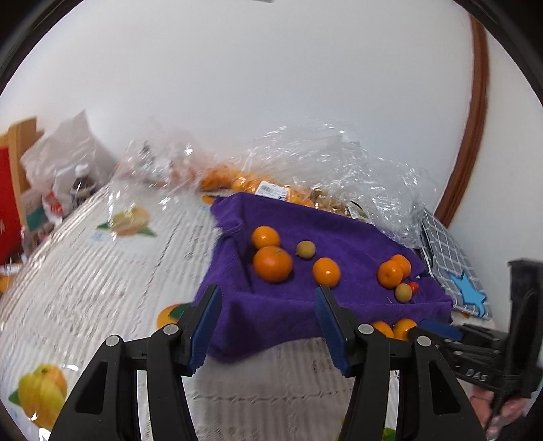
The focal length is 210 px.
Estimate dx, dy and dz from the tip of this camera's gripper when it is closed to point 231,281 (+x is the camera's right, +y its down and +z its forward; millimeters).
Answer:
(-29, 3, 33)

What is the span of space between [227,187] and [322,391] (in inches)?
15.01

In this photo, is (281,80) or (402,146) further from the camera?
(402,146)

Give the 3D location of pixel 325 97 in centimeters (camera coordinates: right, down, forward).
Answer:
(13.7, -32.8, 40.4)

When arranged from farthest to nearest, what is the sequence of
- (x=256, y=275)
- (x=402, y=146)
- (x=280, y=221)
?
(x=402, y=146) → (x=280, y=221) → (x=256, y=275)

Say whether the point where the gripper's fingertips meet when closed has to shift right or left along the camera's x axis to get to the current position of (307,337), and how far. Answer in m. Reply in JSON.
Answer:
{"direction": "right", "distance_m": 0.037}

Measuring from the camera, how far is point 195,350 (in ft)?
0.221

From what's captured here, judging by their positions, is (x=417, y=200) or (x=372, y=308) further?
(x=417, y=200)

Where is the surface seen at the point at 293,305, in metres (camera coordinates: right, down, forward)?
(0.020, 0.057, 0.160)

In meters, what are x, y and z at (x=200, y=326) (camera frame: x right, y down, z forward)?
(-0.028, 0.038, 0.078)

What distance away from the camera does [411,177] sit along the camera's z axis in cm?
30.9

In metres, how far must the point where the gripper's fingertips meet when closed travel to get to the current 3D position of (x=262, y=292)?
0.077

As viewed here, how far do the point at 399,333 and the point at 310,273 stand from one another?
133 millimetres

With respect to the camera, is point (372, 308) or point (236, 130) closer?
point (372, 308)

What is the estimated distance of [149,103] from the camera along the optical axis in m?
0.365

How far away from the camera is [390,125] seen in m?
0.443

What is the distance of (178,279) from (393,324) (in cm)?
23.9

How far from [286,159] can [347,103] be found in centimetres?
22.6

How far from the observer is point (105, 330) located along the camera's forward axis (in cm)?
11.6

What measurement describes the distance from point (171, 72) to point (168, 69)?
0.048 ft

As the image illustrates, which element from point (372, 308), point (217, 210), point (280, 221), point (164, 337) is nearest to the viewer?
point (164, 337)

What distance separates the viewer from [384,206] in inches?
15.64

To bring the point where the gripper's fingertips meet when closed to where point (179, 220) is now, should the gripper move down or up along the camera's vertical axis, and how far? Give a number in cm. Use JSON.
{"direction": "up", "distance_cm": 5.6}

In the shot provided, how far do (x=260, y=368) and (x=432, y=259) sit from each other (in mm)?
429

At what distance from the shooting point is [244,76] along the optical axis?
36.6 centimetres

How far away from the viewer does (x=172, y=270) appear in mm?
198

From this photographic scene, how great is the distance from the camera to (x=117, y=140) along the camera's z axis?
396mm
